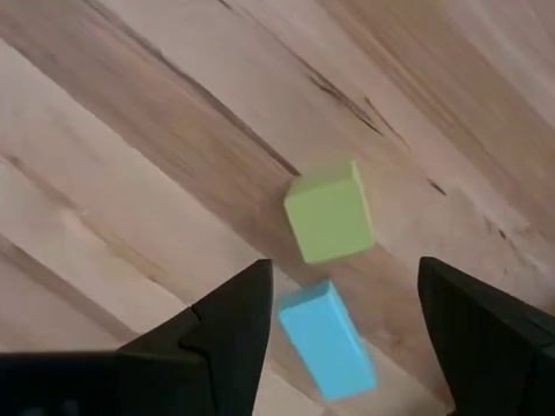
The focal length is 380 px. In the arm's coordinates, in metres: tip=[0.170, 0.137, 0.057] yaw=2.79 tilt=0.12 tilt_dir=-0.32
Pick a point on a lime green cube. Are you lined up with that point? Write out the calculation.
Lime green cube: pixel (331, 213)
Where the gripper would land: (355, 220)
Gap right in the image: about -0.009 m
Gap up in the image: about 0.002 m
Image right, in the arm's axes = (cos(yaw), sin(yaw)) = (cos(2.79), sin(2.79)) = (-0.939, 0.344)
Image up, in the arm's axes = (-sin(yaw), cos(yaw)) = (-0.344, -0.939)
Move = gap right * image right + gap up * image up = -0.009 * (-0.939, 0.344) + 0.002 * (-0.344, -0.939) = (0.008, -0.005) m
Goal = tip + move = (0.170, 0.137) + (0.008, -0.005) = (0.178, 0.132) m
Distance to move = sqrt(0.008^2 + (-0.005)^2) = 0.009 m
Lined up (within 0.02 m)? 0.009 < 0.02, so yes
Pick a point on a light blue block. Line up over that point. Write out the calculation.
Light blue block: pixel (326, 340)
Where the gripper would land: (355, 220)
Gap right in the image: about -0.012 m
Gap up in the image: about -0.072 m
Image right, in the arm's axes = (cos(yaw), sin(yaw)) = (cos(2.79), sin(2.79)) = (-0.939, 0.344)
Image up, in the arm's axes = (-sin(yaw), cos(yaw)) = (-0.344, -0.939)
Move = gap right * image right + gap up * image up = -0.012 * (-0.939, 0.344) + (-0.072) * (-0.344, -0.939) = (0.036, 0.063) m
Goal = tip + move = (0.170, 0.137) + (0.036, 0.063) = (0.206, 0.200) m
Distance to move = sqrt(0.036^2 + 0.063^2) = 0.073 m
Lined up before the move (within 0.02 m)? 0.073 >= 0.02, so no
